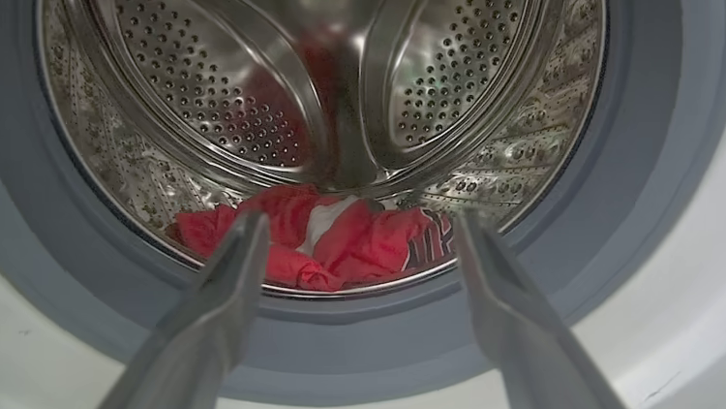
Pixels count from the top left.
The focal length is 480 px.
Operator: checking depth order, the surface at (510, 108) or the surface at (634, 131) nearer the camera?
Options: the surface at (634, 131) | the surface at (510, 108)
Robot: the surface at (634, 131)
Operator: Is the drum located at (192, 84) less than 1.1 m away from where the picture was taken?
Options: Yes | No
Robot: Yes
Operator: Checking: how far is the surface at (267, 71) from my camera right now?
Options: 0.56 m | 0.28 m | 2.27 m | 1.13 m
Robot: 0.56 m
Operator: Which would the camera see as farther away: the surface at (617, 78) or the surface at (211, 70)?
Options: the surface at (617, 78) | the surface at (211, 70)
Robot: the surface at (211, 70)
